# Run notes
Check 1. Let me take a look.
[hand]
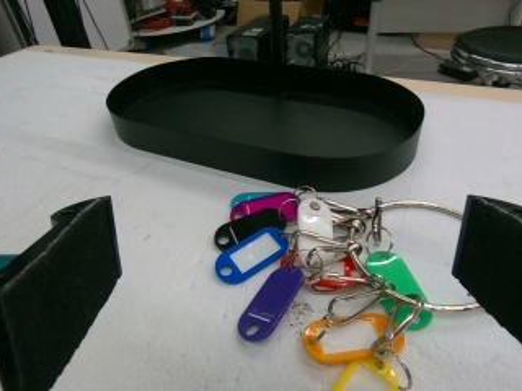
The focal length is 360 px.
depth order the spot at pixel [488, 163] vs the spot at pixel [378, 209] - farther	The spot at pixel [488, 163].
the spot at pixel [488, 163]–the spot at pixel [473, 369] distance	172 mm.
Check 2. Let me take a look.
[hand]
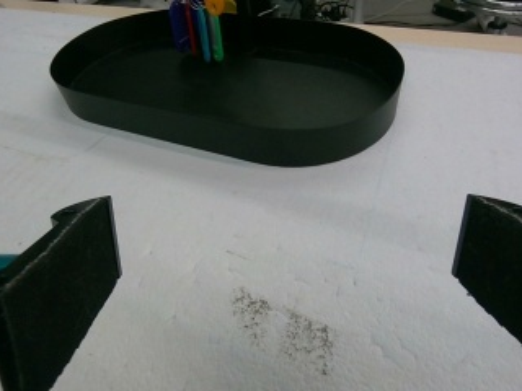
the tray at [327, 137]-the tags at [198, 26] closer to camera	The tray.
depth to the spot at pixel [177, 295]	175 mm.
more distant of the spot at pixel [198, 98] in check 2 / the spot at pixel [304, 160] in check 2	The spot at pixel [198, 98] in check 2.
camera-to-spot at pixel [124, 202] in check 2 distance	221 mm.
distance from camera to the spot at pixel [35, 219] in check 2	217 mm.
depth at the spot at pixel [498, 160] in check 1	277 mm.
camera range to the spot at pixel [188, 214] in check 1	249 mm.
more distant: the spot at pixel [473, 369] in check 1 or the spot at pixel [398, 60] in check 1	The spot at pixel [398, 60] in check 1.
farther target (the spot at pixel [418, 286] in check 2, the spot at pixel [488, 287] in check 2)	The spot at pixel [418, 286] in check 2.
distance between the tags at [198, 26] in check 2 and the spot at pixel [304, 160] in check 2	173 mm.
